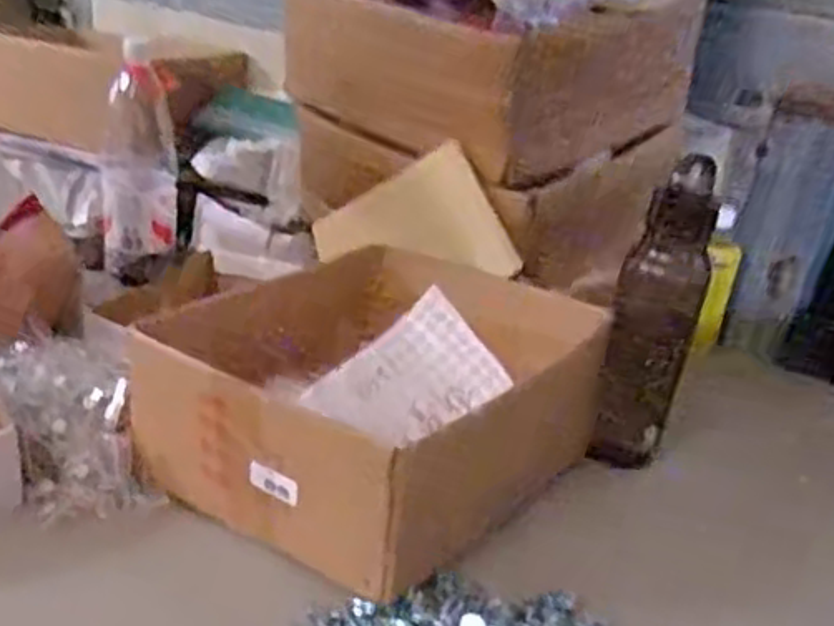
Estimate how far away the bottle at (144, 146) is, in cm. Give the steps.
Edges: (124, 41), (124, 281)
True span ≈ 28.8 cm
Span in the image = 281 - 41 = 240 px
Focal length ≈ 1000 px
Depth = focal length × true span / span in the image = 1000 × 28.8 / 240 = 120.0 cm
